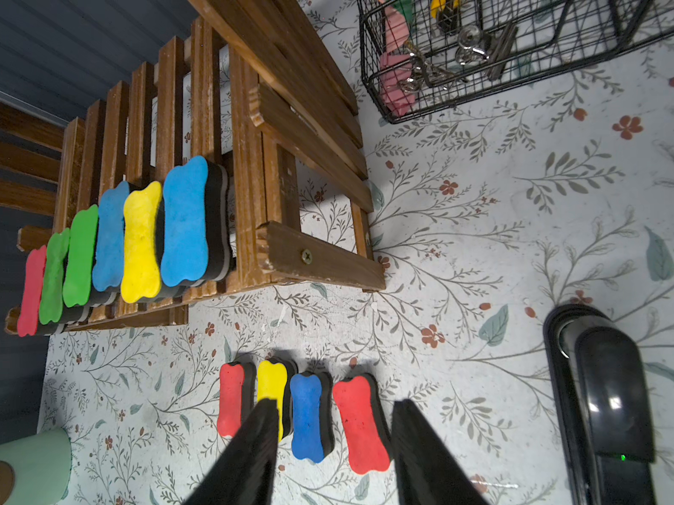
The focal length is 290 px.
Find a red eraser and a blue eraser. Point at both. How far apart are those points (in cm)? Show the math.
Red eraser: pixel (354, 392), depth ≈ 25.8 cm
Blue eraser: pixel (312, 446), depth ≈ 26.8 cm
Offset in the image plane ≈ 6.4 cm
Depth offset = 26.8 - 25.8 = 1.0 cm
Straight-line distance = sqrt(offset in the image plane^2 + depth offset^2) = sqrt(6.4^2 + 1.0^2) = 6.5 cm
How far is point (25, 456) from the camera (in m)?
0.440
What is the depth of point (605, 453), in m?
0.155
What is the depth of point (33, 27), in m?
0.460
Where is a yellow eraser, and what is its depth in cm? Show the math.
Pixel: (141, 284)
Edges: (141, 190), (141, 298)
Apparent size = 298 - 190 = 108 px
True size ≈ 6.7 cm
Distance from the camera = focal length * true size / apparent size = 290 * 6.7 / 108 = 18.0 cm
